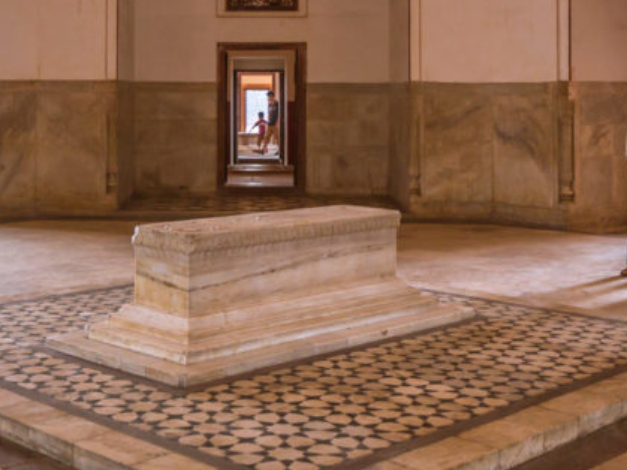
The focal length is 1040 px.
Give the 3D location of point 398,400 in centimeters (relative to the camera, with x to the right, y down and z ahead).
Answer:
(27, 54, 348)

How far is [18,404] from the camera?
10.8 feet

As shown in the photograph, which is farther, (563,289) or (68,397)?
(563,289)

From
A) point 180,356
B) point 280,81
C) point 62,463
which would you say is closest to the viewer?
point 62,463

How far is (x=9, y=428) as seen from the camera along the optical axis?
316 cm

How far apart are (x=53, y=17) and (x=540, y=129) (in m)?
4.10

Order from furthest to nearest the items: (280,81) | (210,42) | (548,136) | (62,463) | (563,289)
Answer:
(280,81), (210,42), (548,136), (563,289), (62,463)

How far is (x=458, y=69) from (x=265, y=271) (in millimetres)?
5039

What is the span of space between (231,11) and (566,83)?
3.41 meters

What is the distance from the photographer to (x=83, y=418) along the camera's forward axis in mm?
3200

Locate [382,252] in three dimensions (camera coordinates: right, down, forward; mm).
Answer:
(295, 72, 4602)

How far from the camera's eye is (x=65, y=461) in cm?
297

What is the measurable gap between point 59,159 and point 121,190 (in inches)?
28.9

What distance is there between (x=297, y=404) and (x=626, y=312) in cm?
231

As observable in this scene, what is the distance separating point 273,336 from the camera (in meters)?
3.96

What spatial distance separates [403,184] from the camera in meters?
9.37

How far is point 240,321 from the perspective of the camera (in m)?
3.92

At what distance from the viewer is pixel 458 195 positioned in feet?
29.2

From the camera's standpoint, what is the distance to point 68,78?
8549 millimetres

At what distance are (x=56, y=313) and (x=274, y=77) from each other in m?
13.2

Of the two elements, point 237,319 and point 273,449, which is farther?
point 237,319

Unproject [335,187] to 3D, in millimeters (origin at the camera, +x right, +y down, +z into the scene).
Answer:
(212, -469, 10280)

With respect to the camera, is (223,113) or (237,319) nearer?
(237,319)
